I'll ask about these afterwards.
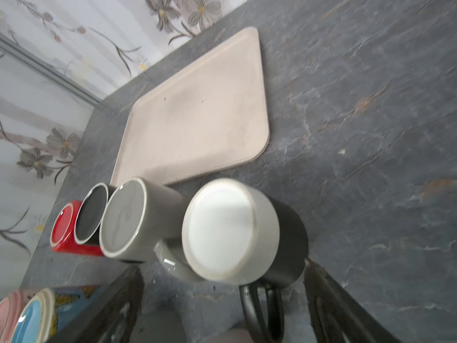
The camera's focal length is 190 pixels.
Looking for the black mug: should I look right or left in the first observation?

left

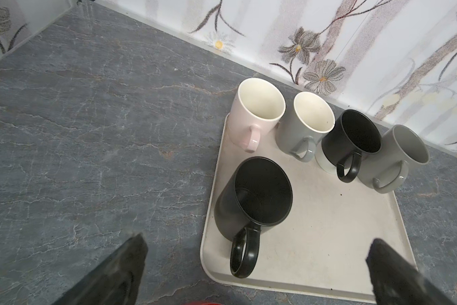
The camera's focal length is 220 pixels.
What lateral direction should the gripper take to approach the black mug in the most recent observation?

right

